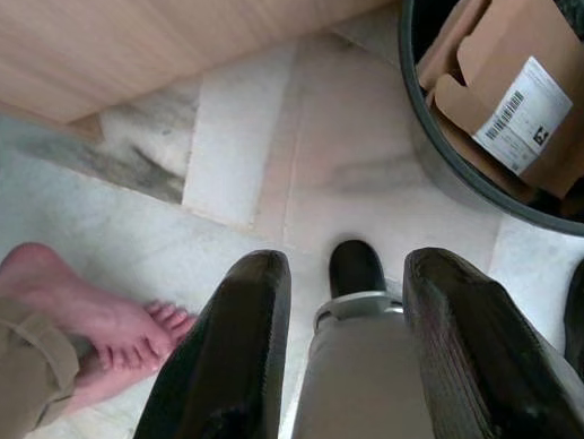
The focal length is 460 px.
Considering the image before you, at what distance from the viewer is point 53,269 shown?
548 mm

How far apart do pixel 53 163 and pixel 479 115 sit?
590 millimetres

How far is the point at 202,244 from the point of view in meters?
0.650

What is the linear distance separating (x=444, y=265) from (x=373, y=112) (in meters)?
0.555

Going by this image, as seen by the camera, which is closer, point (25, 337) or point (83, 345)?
point (25, 337)

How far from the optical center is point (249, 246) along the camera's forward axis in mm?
637

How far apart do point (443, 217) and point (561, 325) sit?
0.660 feet

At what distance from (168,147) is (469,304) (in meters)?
0.636

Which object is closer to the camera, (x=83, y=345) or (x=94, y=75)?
(x=94, y=75)

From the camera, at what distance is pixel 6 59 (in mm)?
415

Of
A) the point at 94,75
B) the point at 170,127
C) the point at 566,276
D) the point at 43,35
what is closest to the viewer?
the point at 43,35

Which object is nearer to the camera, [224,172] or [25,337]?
[25,337]

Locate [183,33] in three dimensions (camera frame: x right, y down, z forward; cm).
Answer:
(-10.5, -18.0, 45.7)

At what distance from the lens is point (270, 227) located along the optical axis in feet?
2.080

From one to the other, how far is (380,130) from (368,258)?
17.1 cm

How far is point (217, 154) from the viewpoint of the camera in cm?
64.9

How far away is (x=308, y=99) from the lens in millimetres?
629

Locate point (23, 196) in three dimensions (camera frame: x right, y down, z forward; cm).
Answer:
(-39.7, -3.4, 70.1)

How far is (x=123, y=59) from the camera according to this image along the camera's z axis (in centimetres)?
47.2

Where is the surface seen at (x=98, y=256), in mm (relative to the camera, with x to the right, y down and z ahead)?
(-278, 54, 677)

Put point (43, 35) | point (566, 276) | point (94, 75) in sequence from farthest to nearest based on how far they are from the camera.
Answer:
point (566, 276) → point (94, 75) → point (43, 35)

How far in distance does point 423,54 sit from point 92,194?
505 mm

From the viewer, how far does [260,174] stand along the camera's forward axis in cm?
63.8
